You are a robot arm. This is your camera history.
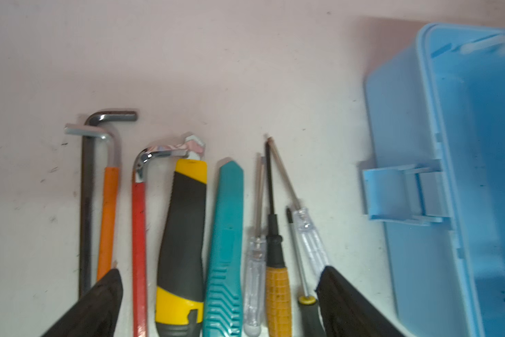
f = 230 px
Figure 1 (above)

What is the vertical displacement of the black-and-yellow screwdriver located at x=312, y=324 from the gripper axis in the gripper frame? 125 mm down
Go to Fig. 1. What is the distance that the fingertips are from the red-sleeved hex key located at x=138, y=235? 121 mm
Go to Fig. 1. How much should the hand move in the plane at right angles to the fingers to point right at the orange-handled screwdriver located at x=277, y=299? 50 mm right, then 101 mm down
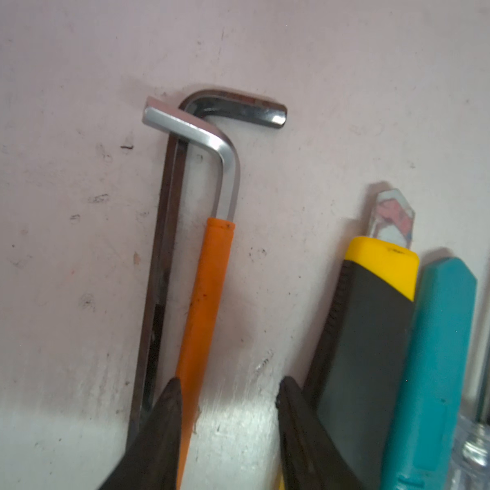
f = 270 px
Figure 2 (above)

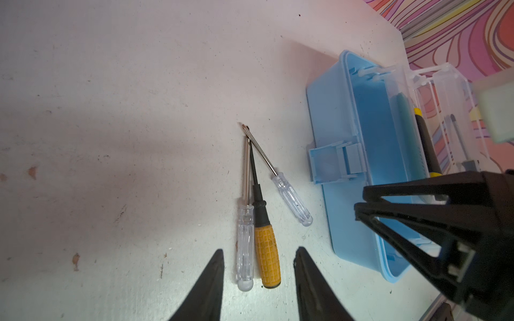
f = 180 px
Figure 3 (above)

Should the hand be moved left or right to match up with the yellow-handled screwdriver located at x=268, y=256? right
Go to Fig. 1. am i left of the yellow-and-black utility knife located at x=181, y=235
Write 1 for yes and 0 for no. 0
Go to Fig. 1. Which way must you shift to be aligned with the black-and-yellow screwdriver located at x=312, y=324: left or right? right
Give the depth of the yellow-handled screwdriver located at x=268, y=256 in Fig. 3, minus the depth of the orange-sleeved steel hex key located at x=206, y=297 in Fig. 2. 76 mm
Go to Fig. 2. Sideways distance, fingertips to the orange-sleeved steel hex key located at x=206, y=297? 7 mm left
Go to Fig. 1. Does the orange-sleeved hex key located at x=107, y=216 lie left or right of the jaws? left
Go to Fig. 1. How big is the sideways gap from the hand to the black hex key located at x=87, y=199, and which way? 110 mm left
